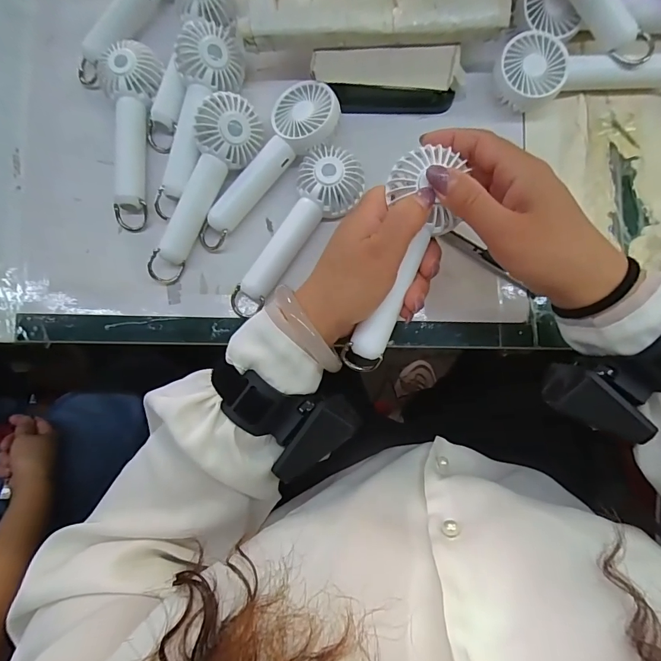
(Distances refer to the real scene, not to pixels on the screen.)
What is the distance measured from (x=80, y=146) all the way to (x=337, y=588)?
423mm

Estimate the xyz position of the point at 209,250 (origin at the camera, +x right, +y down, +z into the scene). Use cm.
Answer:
(-10.7, -7.2, 35.8)

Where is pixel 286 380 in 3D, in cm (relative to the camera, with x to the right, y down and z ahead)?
(-2.9, 3.3, 26.1)

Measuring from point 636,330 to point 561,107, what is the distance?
23.4 cm

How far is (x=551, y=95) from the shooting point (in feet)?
1.096

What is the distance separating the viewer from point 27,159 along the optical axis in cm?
38.1

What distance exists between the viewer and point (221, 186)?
13.80 inches

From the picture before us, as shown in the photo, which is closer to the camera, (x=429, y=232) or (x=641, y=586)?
(x=641, y=586)

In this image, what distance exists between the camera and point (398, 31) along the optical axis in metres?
0.321

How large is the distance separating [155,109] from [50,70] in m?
0.125

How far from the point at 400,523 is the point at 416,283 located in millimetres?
151

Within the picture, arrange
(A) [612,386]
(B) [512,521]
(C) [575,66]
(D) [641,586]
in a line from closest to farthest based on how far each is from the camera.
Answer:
(D) [641,586] → (B) [512,521] → (A) [612,386] → (C) [575,66]

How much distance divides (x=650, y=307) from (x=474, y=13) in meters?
0.260

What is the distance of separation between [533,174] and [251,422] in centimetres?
22.8

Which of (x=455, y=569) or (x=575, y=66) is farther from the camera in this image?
(x=575, y=66)

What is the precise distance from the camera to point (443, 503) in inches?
9.59

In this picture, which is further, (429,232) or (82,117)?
(82,117)

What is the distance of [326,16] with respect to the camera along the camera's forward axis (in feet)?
1.040

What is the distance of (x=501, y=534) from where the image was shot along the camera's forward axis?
0.696 feet

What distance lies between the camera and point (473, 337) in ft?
1.154

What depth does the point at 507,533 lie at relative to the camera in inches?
8.36

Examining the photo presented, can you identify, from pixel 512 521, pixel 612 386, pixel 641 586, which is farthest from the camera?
pixel 612 386

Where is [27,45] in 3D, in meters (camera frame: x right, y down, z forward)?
(-0.294, -0.276, 0.391)
